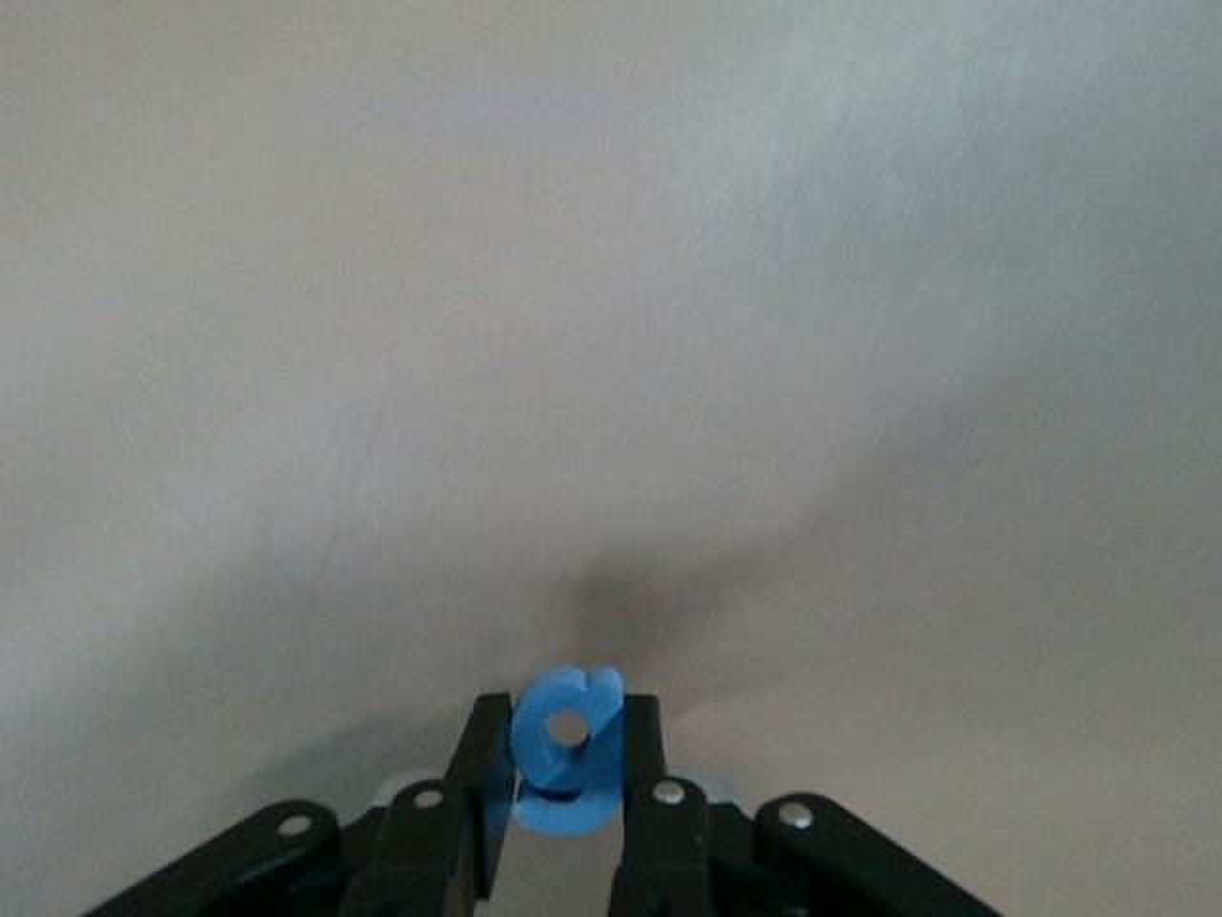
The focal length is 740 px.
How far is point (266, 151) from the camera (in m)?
0.18
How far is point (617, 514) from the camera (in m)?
0.19
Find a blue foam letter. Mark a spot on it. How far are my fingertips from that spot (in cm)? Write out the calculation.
Where the fingertips would meet: pixel (566, 730), depth: about 16.4 cm
Blue foam letter: pixel (568, 753), depth: about 14.8 cm
Ahead = object depth - fingertip depth = 14.8 - 16.4 = -1.6 cm
Right of the fingertips: about 0.1 cm
Down from the fingertips: about -0.1 cm
Total distance = sqrt(ahead^2 + right^2 + down^2) = sqrt((-1.6)^2 + 0.1^2 + (-0.1)^2) = 1.6 cm
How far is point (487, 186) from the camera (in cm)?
18.2
